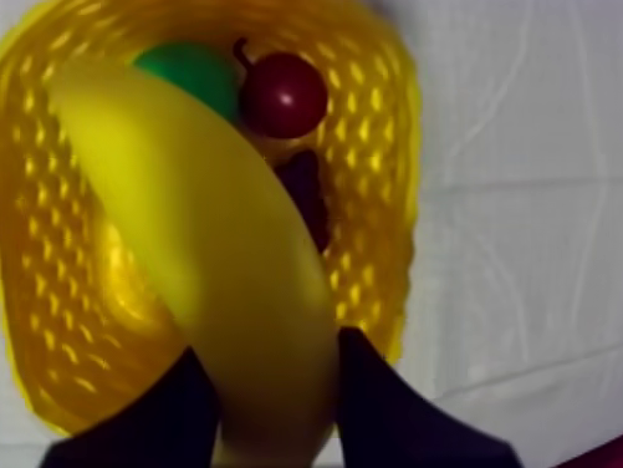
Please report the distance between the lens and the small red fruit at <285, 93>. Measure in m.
0.232 m

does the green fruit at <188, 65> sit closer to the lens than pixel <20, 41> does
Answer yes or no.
no

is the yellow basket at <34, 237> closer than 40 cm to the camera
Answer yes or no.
yes

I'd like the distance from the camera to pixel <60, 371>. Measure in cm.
20.3 cm

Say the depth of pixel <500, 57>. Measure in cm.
29.3 cm

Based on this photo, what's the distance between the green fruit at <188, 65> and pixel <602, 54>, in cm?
30.7 cm

